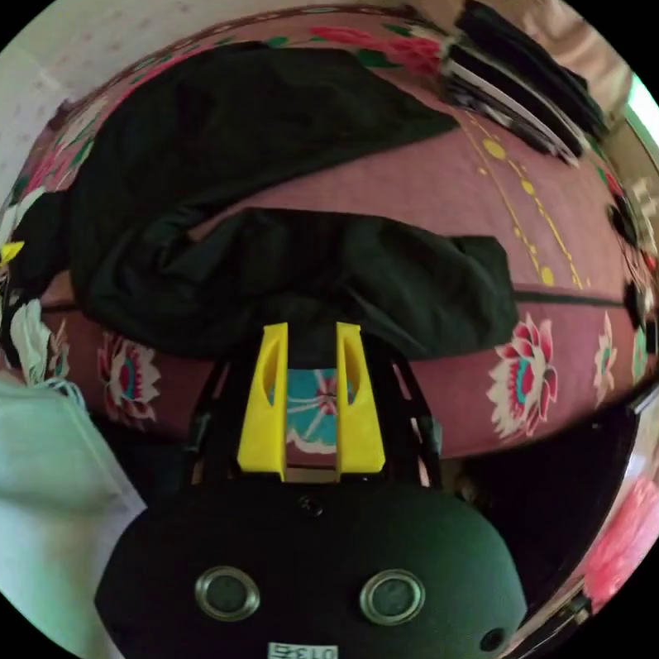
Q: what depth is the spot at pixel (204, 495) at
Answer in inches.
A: Close to 1.7 inches.
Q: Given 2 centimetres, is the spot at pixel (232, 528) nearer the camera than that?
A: no
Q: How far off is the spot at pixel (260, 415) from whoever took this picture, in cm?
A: Maybe 7.1 centimetres.
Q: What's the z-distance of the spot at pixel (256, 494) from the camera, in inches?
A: The camera is 1.8 inches from the spot at pixel (256, 494).
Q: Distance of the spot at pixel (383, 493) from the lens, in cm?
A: Looks like 4.8 centimetres.
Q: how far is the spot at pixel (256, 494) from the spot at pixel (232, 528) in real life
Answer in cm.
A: Roughly 1.0 centimetres.
